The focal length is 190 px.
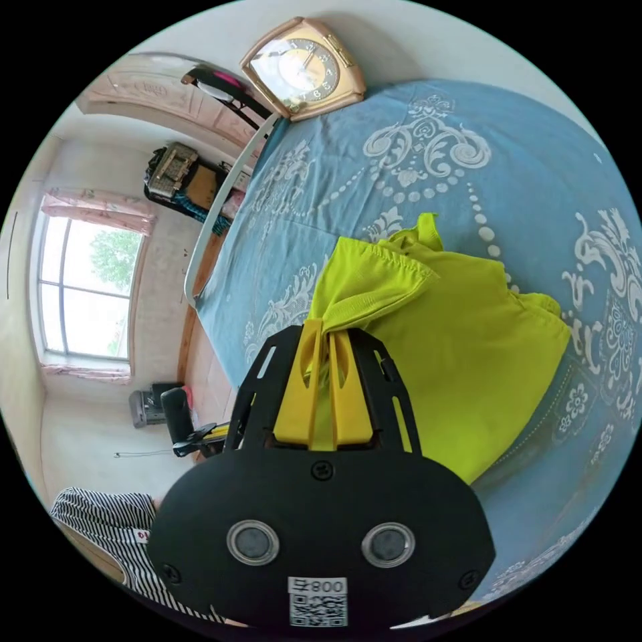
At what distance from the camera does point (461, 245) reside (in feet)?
0.619

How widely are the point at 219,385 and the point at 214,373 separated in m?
0.223

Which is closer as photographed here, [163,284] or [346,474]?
[346,474]

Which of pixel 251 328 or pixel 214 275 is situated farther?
pixel 214 275

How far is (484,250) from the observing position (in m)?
0.170

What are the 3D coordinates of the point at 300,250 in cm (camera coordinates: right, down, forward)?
(-4.7, -15.7, 37.2)

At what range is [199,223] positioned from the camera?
2.164m

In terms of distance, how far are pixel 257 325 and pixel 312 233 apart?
24.4 cm

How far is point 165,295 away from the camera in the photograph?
235.1cm

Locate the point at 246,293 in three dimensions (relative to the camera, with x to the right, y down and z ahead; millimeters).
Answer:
(-213, -88, 490)

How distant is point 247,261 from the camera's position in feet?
1.673

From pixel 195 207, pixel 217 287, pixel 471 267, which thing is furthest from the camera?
pixel 195 207

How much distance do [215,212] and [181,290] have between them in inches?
105.64

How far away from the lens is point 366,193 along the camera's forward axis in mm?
285

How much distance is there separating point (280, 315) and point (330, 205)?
0.822 ft

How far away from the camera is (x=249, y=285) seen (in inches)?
18.99

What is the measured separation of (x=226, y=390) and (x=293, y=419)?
2231mm

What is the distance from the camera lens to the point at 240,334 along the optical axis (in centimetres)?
48.5

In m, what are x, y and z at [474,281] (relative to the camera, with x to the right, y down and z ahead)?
(0.160, -0.046, 0.157)

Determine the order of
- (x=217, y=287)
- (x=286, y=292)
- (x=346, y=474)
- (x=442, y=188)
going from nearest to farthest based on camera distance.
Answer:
(x=346, y=474), (x=442, y=188), (x=286, y=292), (x=217, y=287)

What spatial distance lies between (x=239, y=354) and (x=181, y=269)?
2898 millimetres

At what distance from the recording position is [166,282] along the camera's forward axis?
2.271 metres

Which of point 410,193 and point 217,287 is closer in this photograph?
point 410,193
